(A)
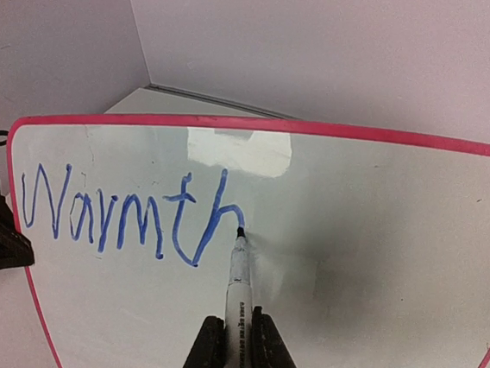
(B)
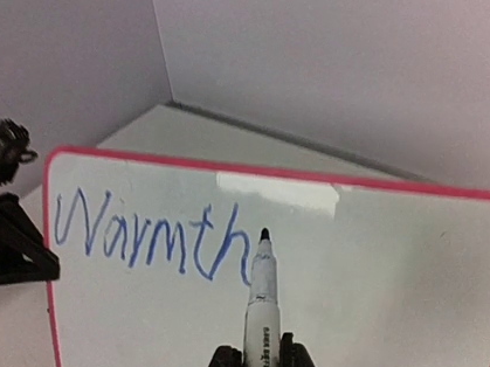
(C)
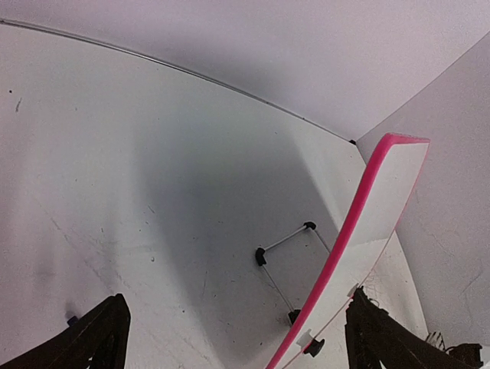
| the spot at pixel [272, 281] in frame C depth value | 338 mm |
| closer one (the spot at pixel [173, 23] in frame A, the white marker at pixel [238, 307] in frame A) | the white marker at pixel [238, 307] in frame A |
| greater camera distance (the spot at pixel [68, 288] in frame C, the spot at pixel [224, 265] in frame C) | the spot at pixel [224, 265] in frame C |
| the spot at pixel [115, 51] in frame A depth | 646 mm |
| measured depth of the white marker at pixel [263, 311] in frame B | 106 mm |
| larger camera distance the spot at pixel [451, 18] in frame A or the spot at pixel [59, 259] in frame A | the spot at pixel [451, 18] in frame A |
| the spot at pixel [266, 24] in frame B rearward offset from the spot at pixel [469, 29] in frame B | 209 mm |
